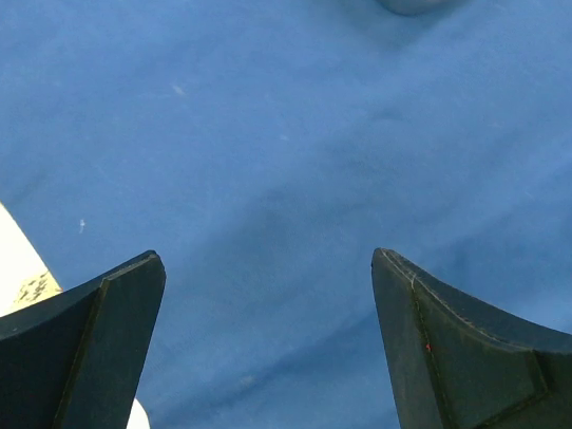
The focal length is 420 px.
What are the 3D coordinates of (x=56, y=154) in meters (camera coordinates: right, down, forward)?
(-0.141, -0.037, 0.252)

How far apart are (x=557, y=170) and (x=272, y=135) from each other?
0.500ft

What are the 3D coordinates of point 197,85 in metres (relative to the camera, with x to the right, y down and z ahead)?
(-0.051, -0.074, 0.236)

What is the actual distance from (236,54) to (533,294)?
208mm

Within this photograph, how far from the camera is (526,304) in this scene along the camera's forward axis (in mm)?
219

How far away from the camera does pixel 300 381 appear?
23.9 centimetres

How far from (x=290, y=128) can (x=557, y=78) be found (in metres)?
0.142

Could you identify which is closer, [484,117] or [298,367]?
[484,117]

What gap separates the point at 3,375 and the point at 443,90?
22.1cm

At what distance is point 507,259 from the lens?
0.219 meters

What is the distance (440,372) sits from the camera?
0.087 metres

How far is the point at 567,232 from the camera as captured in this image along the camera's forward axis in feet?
0.702

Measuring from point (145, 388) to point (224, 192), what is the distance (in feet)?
0.435

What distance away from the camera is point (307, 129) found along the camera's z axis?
23.0cm

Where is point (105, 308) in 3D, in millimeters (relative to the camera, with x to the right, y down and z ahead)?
(-44, 23, 101)

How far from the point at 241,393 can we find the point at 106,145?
0.169 meters

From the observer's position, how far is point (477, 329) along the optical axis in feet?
0.252

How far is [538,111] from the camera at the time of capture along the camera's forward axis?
21.4cm

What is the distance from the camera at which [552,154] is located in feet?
0.703

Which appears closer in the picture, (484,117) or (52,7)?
(484,117)

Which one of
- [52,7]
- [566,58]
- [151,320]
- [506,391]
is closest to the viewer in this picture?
[506,391]

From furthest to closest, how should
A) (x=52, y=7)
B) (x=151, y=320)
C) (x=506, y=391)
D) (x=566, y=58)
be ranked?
(x=52, y=7), (x=566, y=58), (x=151, y=320), (x=506, y=391)

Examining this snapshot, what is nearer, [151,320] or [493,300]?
[151,320]
